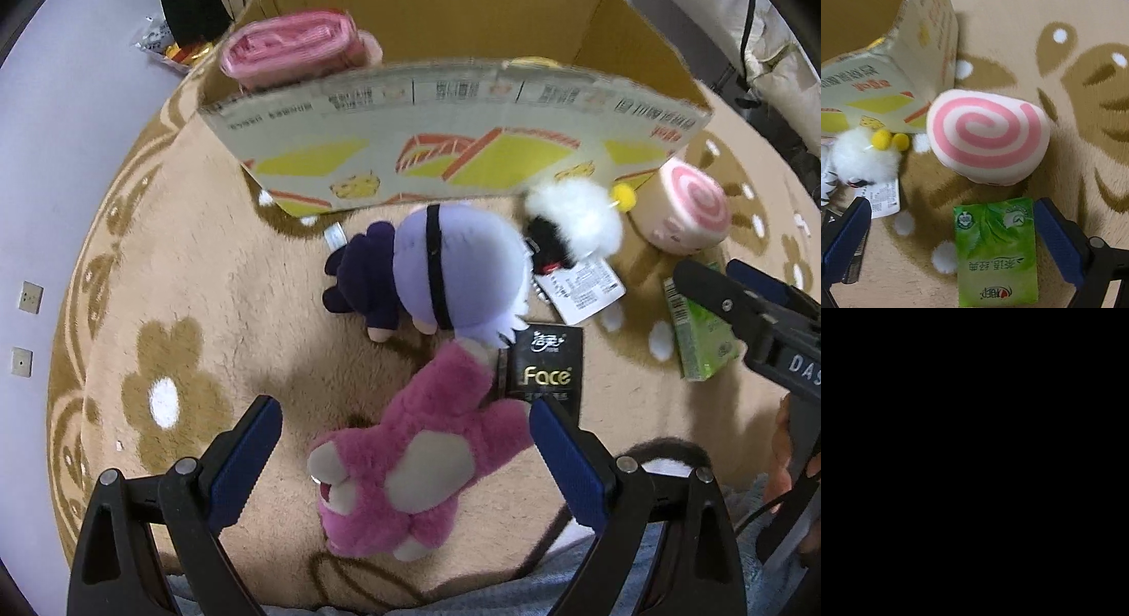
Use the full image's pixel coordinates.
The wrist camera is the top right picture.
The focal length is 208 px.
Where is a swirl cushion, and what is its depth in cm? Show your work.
Position in the image: (987, 139)
Edge pixels: (926, 130), (1047, 146)
Size in pixels = √((1047 − 926)² + (146 − 130)²) = 122 px
True size ≈ 7.5 cm
Distance = focal length × true size ÷ size in pixels = 208 × 7.5 ÷ 122 = 12.8 cm
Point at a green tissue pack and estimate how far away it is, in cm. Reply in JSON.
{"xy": [997, 250], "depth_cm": 11.3}
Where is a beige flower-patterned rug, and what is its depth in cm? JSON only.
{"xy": [1121, 153], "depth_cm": 13.4}
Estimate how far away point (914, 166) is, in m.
0.181
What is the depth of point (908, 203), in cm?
17.2
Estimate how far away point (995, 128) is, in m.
0.120
